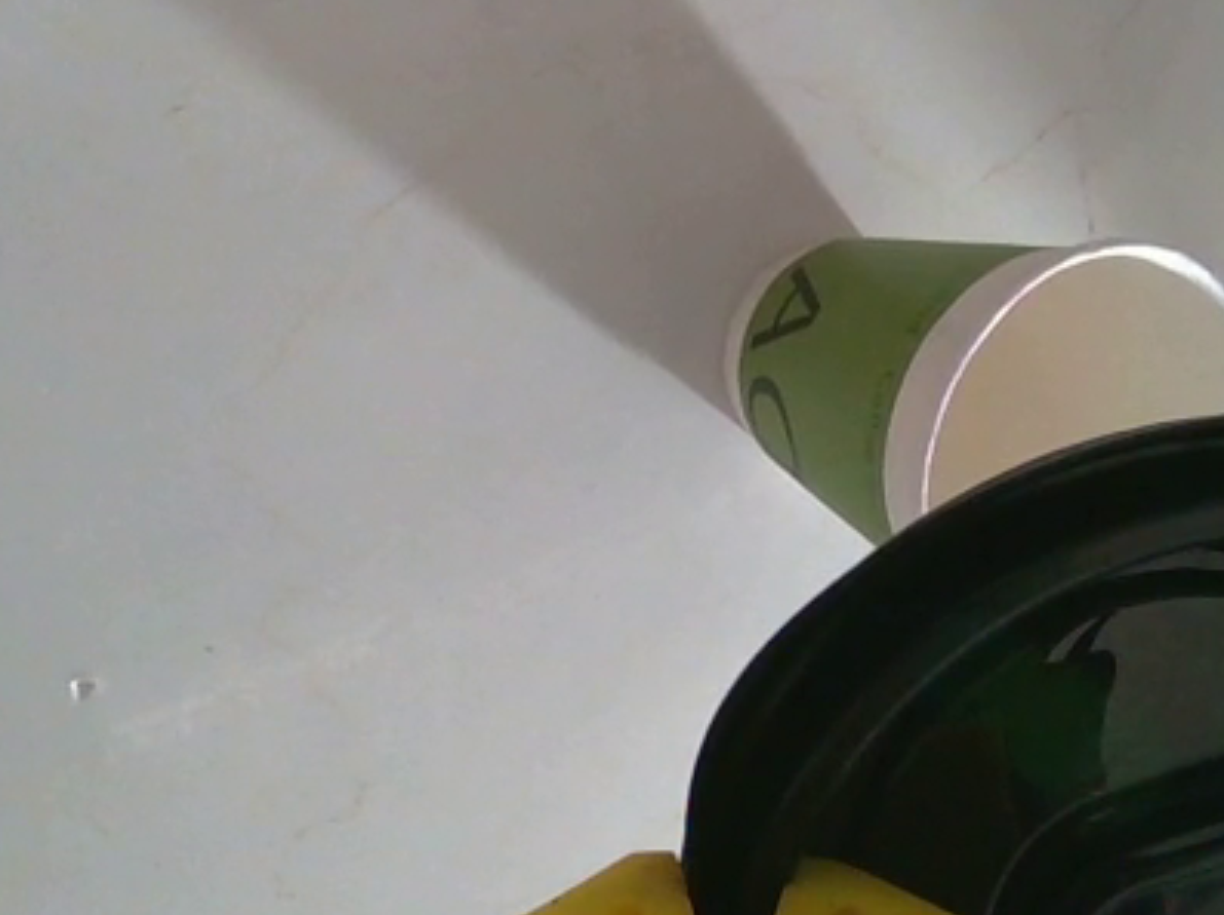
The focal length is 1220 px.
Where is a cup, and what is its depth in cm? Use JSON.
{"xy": [898, 371], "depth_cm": 23.8}
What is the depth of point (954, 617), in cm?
8.1
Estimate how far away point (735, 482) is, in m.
0.336
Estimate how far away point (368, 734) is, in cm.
31.0
